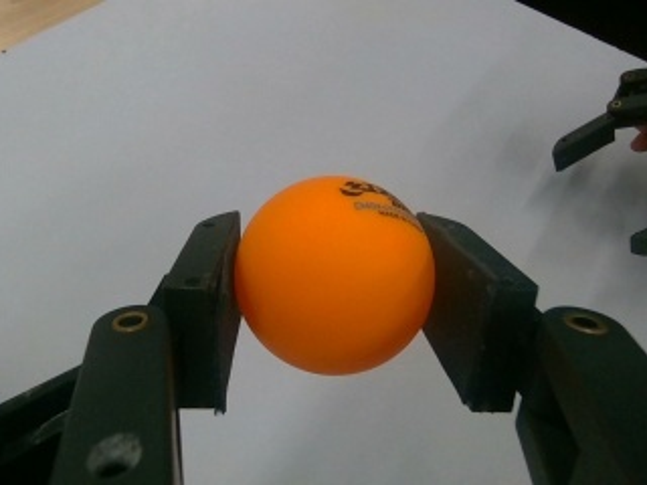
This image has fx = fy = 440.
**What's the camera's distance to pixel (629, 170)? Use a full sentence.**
From the lens, pixel (629, 170) is about 364 mm away.

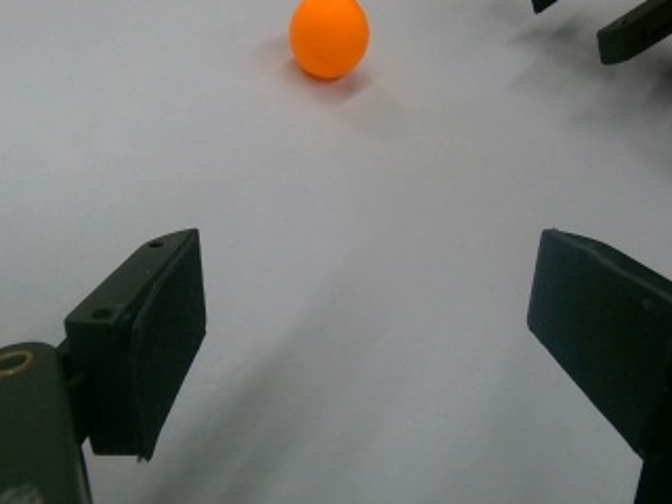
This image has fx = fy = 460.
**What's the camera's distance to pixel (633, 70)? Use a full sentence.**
From the lens, pixel (633, 70) is about 318 mm away.

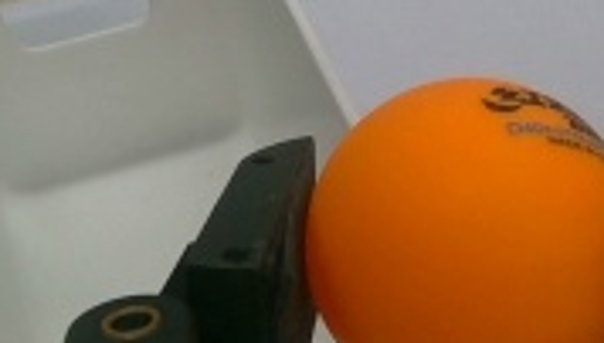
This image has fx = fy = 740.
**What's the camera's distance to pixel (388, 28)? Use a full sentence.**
From the lens, pixel (388, 28) is about 319 mm away.

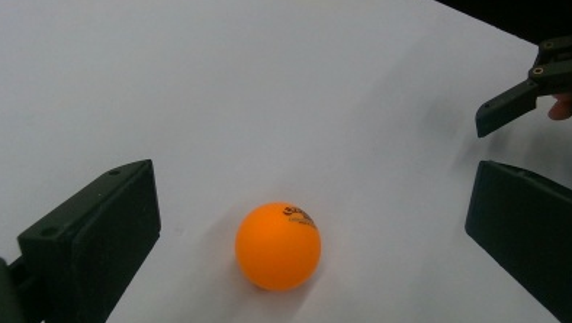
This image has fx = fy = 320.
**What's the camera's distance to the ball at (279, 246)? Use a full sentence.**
From the lens, the ball at (279, 246) is about 133 mm away.

